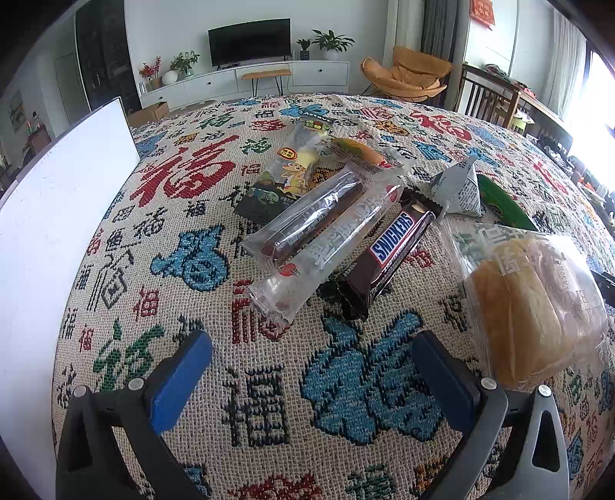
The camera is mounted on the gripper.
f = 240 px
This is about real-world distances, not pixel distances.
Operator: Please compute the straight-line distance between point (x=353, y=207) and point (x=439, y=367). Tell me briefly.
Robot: Point (x=353, y=207) and point (x=439, y=367) are 4.1in apart.
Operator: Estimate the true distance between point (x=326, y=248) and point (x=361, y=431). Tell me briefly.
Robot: Between point (x=326, y=248) and point (x=361, y=431), the distance is 3.7in.
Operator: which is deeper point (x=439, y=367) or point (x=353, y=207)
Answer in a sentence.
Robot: In terms of distance to the camera, between point (x=439, y=367) and point (x=353, y=207) the larger belongs to point (x=353, y=207).
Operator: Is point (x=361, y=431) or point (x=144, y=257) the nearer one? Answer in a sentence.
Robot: Checking point (x=361, y=431) against point (x=144, y=257), the one with less depth is point (x=361, y=431).
